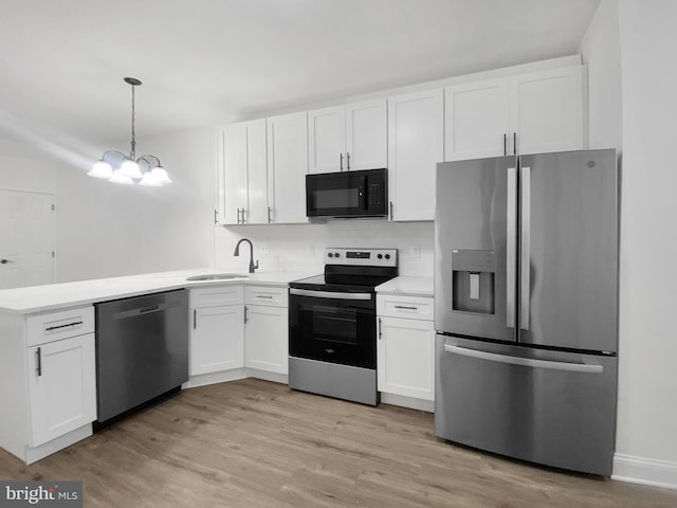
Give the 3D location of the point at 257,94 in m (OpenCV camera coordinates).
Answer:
(-0.76, -1.49, 3.25)

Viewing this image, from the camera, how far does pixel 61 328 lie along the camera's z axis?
201 centimetres

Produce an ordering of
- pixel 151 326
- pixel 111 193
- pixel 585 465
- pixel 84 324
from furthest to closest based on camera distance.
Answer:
pixel 111 193 > pixel 151 326 > pixel 84 324 > pixel 585 465

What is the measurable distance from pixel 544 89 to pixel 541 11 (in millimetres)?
482

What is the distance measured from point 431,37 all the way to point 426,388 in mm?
2392

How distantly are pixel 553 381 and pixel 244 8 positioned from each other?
2.69 metres

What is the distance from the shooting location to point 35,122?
391 centimetres

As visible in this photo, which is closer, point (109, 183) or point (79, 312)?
point (79, 312)

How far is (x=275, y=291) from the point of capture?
2951mm

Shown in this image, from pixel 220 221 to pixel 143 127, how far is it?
1676mm

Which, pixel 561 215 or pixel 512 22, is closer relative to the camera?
pixel 561 215

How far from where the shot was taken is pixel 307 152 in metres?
3.12

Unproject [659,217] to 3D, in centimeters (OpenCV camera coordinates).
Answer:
(159, -18, 172)

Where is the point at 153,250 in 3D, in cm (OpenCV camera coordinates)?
(-233, -5, 439)

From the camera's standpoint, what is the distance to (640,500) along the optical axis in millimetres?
1655

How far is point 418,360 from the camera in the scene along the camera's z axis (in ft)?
8.05

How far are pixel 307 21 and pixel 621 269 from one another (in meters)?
2.26

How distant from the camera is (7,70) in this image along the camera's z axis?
2734 millimetres

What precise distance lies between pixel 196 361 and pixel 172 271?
1.49 m

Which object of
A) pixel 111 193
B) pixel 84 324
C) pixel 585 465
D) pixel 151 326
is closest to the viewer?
pixel 585 465

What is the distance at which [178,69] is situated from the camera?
273cm

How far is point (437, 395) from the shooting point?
2166 mm

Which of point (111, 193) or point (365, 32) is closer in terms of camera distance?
point (365, 32)
